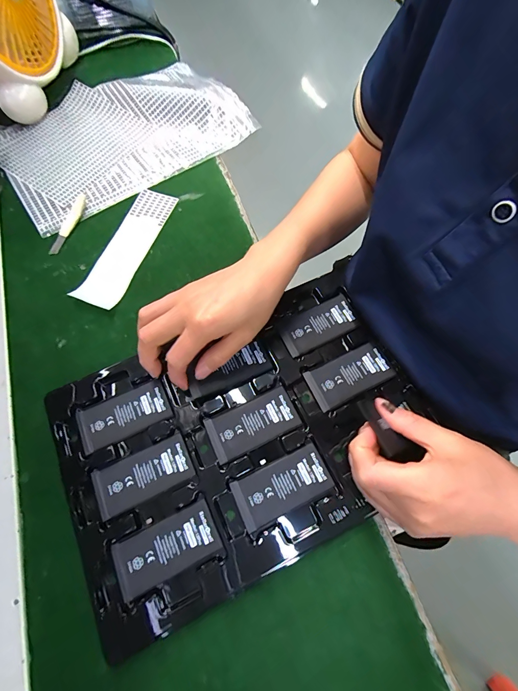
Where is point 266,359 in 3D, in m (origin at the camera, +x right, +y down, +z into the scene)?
(0.008, 0.014, 0.339)

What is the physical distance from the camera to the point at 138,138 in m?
0.48

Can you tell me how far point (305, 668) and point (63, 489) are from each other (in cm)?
24.4

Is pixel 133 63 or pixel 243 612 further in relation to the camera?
pixel 133 63

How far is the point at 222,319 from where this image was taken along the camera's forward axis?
279mm

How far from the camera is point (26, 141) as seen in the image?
1.552 ft

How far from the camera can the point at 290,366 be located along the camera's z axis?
33.6 centimetres

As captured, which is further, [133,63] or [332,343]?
[133,63]

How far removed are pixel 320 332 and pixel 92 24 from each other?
0.68 metres

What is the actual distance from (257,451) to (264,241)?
204mm

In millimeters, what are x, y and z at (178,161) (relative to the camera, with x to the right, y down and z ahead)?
(-113, -259, 464)

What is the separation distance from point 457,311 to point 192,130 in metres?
0.45

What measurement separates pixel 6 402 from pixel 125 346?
12.3cm

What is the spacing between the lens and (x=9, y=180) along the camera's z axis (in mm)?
445

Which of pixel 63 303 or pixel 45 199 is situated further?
pixel 45 199

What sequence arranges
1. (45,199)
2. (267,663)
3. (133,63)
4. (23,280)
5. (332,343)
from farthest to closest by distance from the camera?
(133,63) → (45,199) → (23,280) → (332,343) → (267,663)

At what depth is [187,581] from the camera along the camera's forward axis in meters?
0.27

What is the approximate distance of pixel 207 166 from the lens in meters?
0.46

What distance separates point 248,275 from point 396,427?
6.90 inches

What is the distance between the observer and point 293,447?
0.31 metres

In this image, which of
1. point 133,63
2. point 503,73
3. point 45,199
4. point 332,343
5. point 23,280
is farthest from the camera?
point 133,63

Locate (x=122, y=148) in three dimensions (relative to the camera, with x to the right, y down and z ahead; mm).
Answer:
(-193, -279, 468)

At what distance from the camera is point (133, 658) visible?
0.823ft
